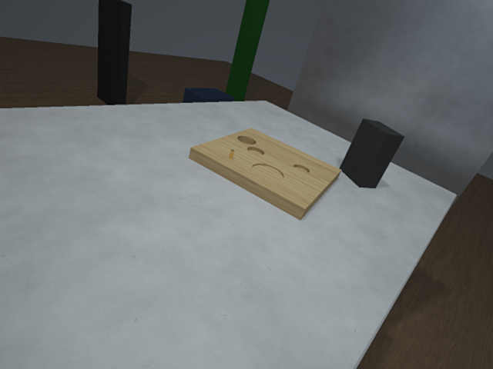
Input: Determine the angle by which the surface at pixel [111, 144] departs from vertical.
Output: approximately 90 degrees
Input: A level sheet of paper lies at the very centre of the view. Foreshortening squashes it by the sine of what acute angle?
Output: approximately 29 degrees
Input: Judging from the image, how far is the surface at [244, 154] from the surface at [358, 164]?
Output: approximately 8.4 inches
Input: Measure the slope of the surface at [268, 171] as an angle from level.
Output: approximately 0 degrees
